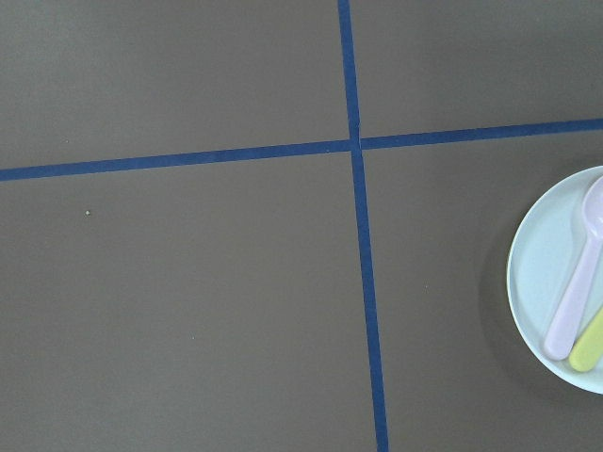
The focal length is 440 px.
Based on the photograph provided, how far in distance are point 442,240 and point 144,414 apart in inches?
11.60

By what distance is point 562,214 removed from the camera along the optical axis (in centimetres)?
36.2

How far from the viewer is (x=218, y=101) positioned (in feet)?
1.230

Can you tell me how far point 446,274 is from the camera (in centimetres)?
37.2

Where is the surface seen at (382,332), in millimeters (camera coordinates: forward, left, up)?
(372, -69, -89)

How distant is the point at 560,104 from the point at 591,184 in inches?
2.85

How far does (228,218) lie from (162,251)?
0.207ft

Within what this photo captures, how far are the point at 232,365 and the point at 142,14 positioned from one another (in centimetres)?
31.2

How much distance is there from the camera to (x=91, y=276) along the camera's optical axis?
37.5cm

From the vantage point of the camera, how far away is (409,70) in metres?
0.373

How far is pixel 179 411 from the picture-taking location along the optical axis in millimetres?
374

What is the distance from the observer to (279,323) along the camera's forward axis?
373mm

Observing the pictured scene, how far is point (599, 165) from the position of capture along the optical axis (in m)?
0.371

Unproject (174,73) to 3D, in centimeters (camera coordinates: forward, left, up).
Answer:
(37.6, 10.9, 13.2)

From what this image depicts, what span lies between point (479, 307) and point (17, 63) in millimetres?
450

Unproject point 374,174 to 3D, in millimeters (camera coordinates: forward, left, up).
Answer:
(373, -62, 45)

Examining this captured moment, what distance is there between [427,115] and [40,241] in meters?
0.349

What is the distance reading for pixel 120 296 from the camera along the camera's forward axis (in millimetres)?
375
